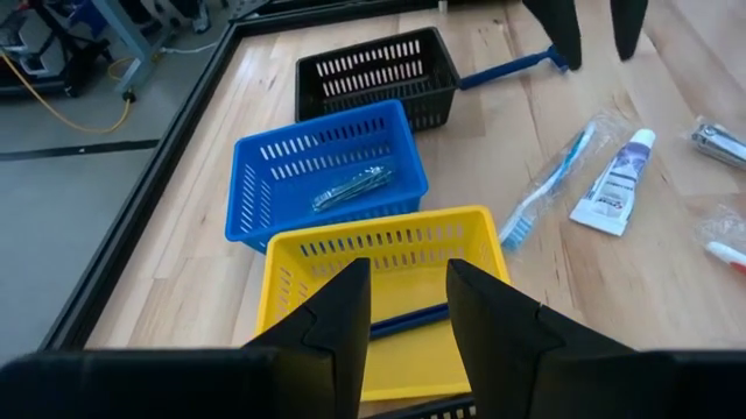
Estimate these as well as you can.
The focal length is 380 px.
Operator: In this picture, how far from the camera is the yellow bin located at <410, 243>? Round it.
Robot: ~0.27 m.
Operator: How distant is the black bin located at <394, 68> from the gripper fingertips? Round it.
Robot: ~0.36 m.
